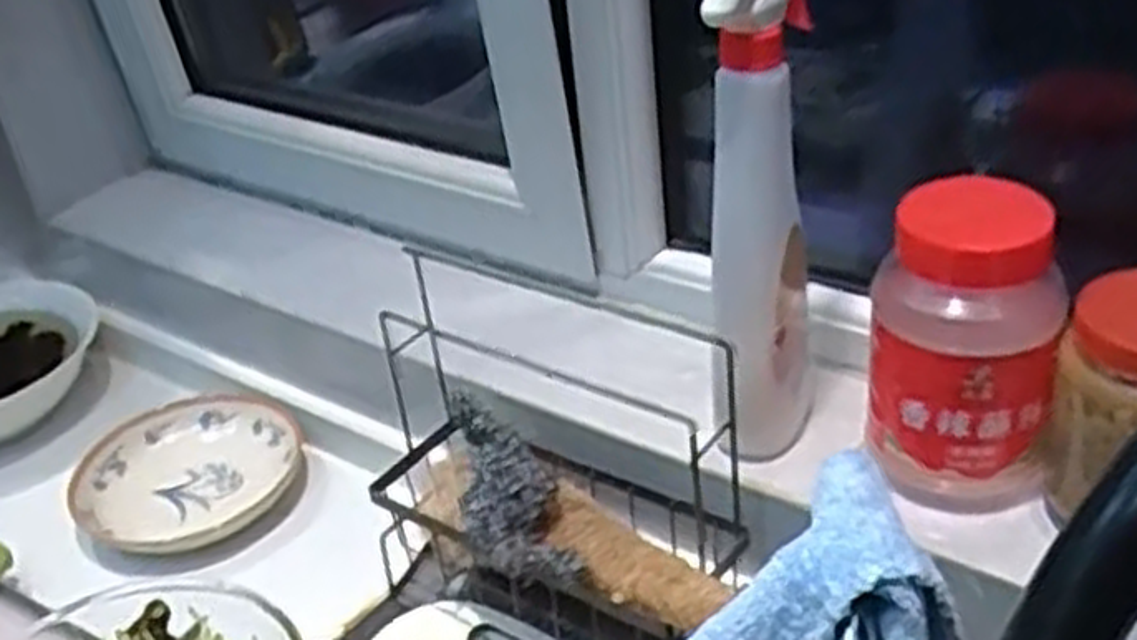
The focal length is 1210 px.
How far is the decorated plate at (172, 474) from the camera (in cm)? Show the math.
Edge pixels: (67, 512), (302, 433)
True span ≈ 19.9 cm
Span in pixels = √((302 - 67)² + (512 - 433)²) = 248 px
Depth = focal length × true span / span in pixels = 1210 × 19.9 / 248 = 97.1 cm
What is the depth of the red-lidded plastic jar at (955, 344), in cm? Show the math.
Edge pixels: (972, 174), (961, 512)
True span ≈ 18.9 cm
Span in pixels = √((972 - 961)² + (512 - 174)²) = 338 px
Depth = focal length × true span / span in pixels = 1210 × 18.9 / 338 = 67.7 cm
